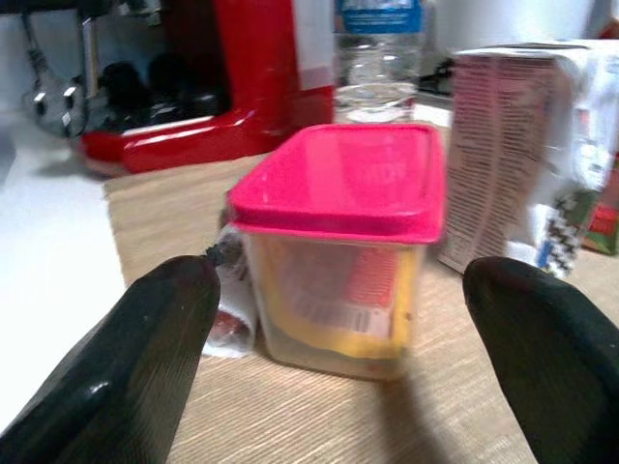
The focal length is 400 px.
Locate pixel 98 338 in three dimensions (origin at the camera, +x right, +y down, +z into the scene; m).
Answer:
(-0.034, 0.017, 0.062)

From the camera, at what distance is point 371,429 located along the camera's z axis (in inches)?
4.61

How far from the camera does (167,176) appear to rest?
32.3cm

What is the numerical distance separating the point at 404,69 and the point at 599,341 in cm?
23.6

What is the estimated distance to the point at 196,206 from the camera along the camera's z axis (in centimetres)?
27.4

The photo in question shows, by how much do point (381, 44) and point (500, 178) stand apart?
14.1 centimetres

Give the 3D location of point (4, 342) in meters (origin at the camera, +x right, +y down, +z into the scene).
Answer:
(-0.134, 0.048, 0.170)

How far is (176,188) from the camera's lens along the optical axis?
30.1cm

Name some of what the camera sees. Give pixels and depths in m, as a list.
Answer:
- small crumpled wrapper (233, 323): 0.146 m

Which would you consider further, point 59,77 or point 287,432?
point 59,77

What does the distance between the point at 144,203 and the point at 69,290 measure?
9.7 centimetres

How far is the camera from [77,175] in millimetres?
365

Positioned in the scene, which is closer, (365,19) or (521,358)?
(521,358)

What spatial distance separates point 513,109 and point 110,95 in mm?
445

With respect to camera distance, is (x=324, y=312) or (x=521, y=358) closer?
(x=521, y=358)

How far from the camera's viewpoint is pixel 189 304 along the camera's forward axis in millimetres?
78

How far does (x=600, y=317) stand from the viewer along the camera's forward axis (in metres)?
0.07

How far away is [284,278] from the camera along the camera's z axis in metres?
0.12
